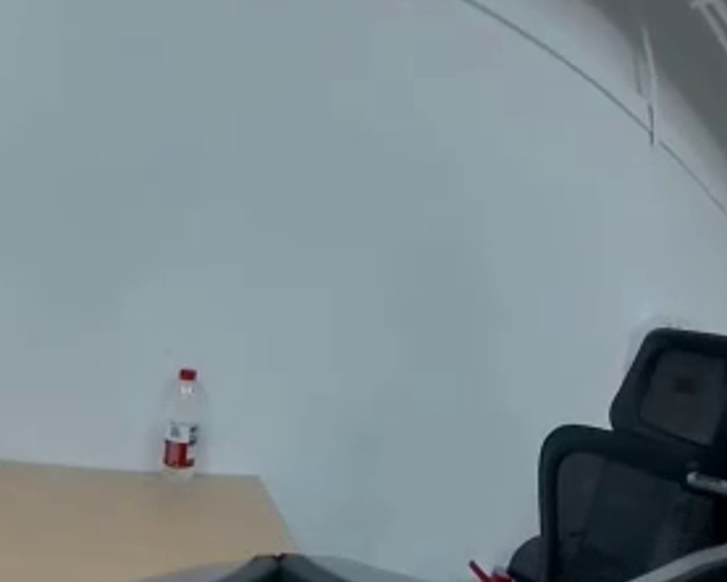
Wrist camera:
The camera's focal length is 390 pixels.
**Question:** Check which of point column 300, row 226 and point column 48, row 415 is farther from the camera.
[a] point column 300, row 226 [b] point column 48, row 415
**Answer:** [a] point column 300, row 226

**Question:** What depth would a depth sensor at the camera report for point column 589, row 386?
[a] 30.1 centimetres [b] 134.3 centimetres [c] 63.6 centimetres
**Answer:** [b] 134.3 centimetres

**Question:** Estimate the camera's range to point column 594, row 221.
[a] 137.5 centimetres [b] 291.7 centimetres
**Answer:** [a] 137.5 centimetres

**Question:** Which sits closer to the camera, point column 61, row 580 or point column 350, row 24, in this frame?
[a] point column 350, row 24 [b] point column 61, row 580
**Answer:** [b] point column 61, row 580

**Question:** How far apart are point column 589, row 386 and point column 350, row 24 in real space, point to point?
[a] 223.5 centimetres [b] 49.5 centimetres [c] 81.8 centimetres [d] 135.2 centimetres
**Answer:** [d] 135.2 centimetres

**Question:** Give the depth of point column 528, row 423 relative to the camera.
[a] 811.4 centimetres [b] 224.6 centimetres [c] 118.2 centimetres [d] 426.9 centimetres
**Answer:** [c] 118.2 centimetres

